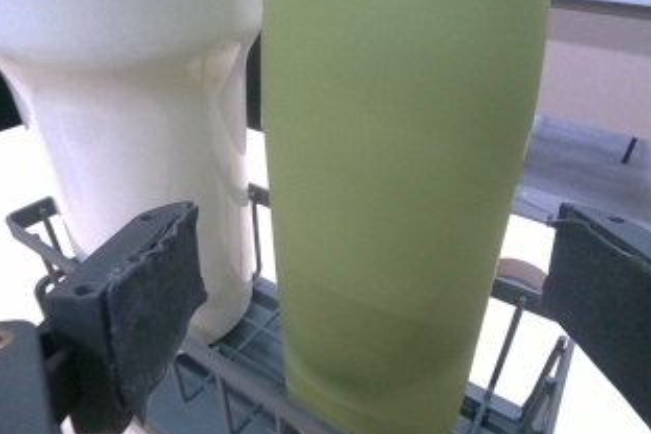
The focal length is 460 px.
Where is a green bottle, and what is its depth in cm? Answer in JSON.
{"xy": [403, 34], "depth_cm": 8.7}
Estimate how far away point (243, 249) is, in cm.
20.9
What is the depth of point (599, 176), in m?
1.819
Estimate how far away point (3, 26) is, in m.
0.122
